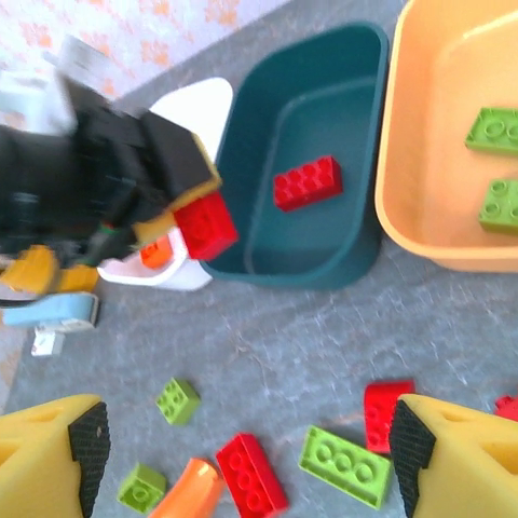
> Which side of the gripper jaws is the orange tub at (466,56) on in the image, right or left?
Right.
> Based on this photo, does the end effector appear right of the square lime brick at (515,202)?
No.
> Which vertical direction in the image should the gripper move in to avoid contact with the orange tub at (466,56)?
Down.
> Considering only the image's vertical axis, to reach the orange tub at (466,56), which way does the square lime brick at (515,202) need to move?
Up.
